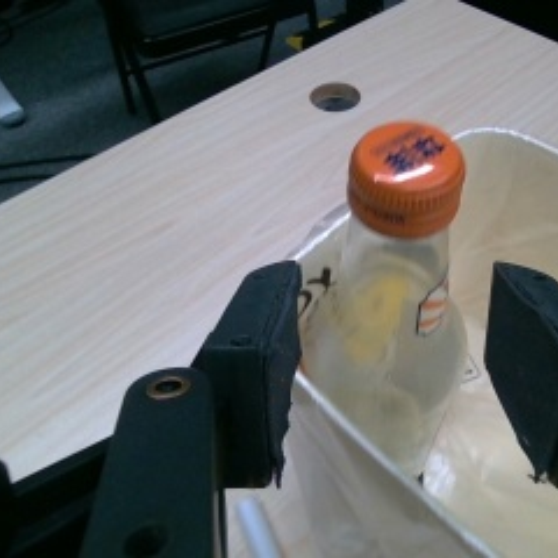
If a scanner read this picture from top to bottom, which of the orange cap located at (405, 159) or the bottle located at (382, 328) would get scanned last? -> the bottle
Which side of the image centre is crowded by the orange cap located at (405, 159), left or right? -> right
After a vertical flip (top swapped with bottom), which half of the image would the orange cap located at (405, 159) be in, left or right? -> right
